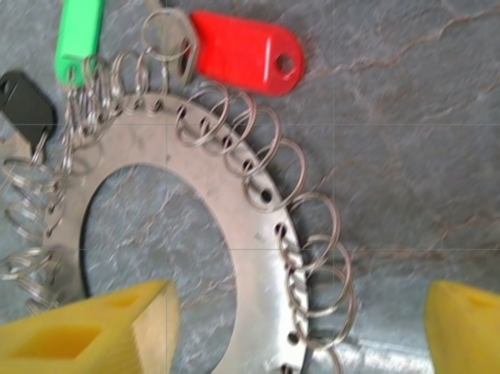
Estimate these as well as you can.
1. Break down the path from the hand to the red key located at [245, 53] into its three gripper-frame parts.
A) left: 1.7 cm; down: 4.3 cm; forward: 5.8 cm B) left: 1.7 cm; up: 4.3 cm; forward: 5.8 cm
B)
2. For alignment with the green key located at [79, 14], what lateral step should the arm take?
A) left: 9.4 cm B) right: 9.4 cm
A)
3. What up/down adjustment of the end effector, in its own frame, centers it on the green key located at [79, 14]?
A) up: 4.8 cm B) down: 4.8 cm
A)
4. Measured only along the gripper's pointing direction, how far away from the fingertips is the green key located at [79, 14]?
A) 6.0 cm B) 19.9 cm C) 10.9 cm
C)
